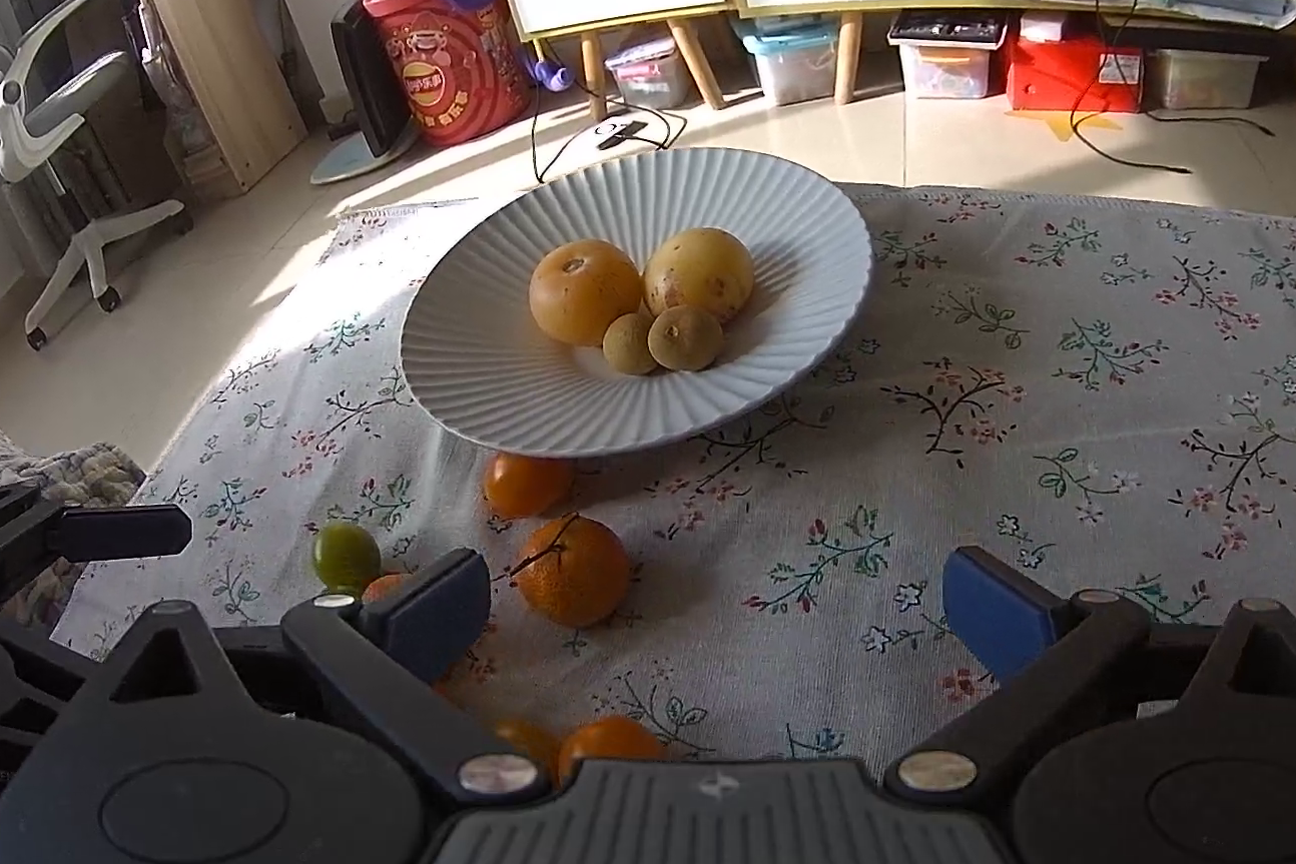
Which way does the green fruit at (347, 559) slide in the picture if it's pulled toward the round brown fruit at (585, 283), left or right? Right.
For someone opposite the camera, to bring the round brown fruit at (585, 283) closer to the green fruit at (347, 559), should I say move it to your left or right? Right.
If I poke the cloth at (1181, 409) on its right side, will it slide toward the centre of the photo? Yes.
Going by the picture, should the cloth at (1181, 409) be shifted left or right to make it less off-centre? Left.
